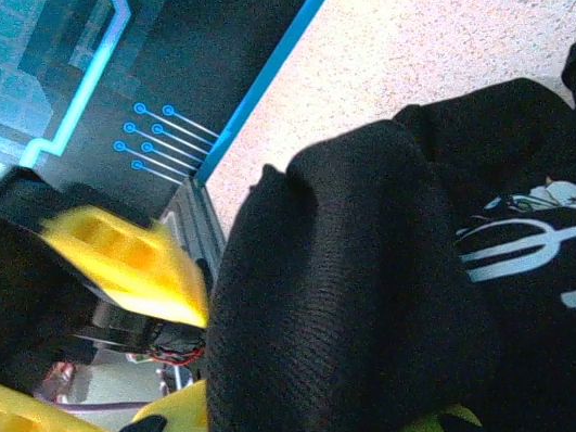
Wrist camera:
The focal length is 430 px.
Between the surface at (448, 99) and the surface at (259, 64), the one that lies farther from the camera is the surface at (259, 64).
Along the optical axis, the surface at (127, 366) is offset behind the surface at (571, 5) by three hundred eighty-three millimetres.
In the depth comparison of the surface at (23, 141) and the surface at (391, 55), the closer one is the surface at (391, 55).
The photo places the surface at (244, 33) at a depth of six hundred fifty-three millimetres.
